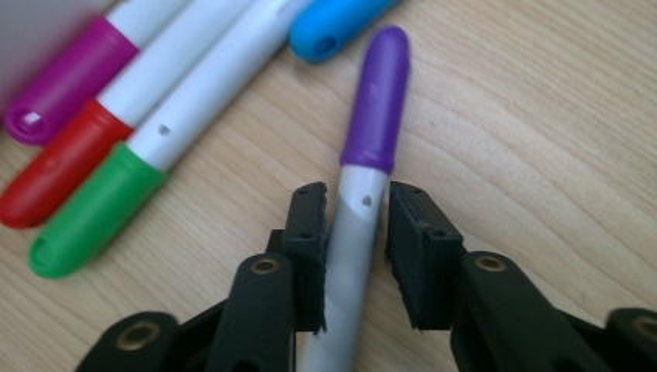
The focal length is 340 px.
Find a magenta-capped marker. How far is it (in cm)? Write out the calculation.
Position in the image: (65, 86)
Opposite edges: (71, 41), (109, 80)
Size in the image = sqrt((109 - 71)^2 + (80 - 41)^2) = 54 px
Physical size ≈ 1.6 cm
Distance = focal length * physical size / size in the image = 340 * 1.6 / 54 = 10.1 cm
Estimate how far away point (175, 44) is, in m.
0.105
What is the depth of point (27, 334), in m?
0.110
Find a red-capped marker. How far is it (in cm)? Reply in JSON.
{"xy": [58, 166], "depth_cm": 10.0}
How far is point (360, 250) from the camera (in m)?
0.087
